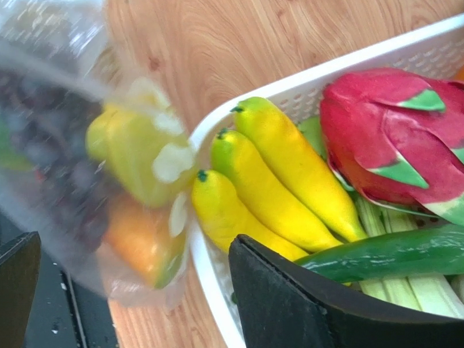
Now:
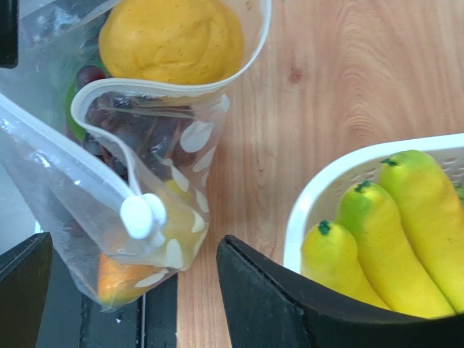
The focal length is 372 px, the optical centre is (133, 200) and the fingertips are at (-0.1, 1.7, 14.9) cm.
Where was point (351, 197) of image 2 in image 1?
[215, 144]
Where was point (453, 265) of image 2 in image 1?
[310, 184]
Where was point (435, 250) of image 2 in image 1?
[294, 175]
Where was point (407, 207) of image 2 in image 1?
[262, 144]
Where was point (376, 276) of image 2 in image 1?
[258, 210]
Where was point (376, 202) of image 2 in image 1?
[235, 144]
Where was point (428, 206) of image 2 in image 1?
[276, 139]
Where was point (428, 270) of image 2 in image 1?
[295, 194]
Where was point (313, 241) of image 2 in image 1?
[197, 189]
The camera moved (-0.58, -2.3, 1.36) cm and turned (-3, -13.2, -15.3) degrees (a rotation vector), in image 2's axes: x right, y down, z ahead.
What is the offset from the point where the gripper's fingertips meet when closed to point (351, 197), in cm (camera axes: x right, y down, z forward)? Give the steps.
Same point in image 1: (215, 144)
Lens distortion: small
Without the rotation = (215, 144) rotated by (3, 13.2, 15.3) degrees = (328, 156)
Shift in y = 156 - 197 = -41 px
Pixels from centre = 156 - 200 = -44 px
Depth = (focal length * move down - pixels from centre * move ahead) / shift = (372 * (-2.3) - (-44) * 1.36) / (-41) = (-855.6 - (-59.84)) / (-41) = -795.76 / (-41) = 19.4 cm
Right of the camera = (x - centre x) * depth / focal length = (351 - 133) * 19.4 / 372 = 11.4 cm
Down from the camera = (y - centre y) * depth / focal length = (197 - 200) * 19.4 / 372 = -0.2 cm
From the fingertips = (right, down, depth) - fingertips = (11.4, -0.2, 19.4) - (-0.1, 1.7, 14.9) = (11.5, -1.9, 4.5) cm
Is that point where the fingertips would close? no
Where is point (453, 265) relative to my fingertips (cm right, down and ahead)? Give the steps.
Same point in image 1: (310, 184)
Lens distortion: small
Without the rotation = (310, 184) rotated by (3, 13.2, 15.3) degrees = (430, 228)
Shift in y = 228 - 265 = -37 px
Pixels from centre = 228 - 200 = 28 px
Depth = (focal length * move down - pixels from centre * move ahead) / shift = (372 * (-2.3) - 28 * 1.36) / (-37) = (-855.6 - 38.08) / (-37) = -893.68 / (-37) = 24.2 cm
Right of the camera: about 21.2 cm
Down from the camera: about 4.3 cm
From the fingertips = (right, down, depth) - fingertips = (21.2, 4.3, 24.2) - (-0.1, 1.7, 14.9) = (21.3, 2.6, 9.3) cm
Is that point where the fingertips would close? no
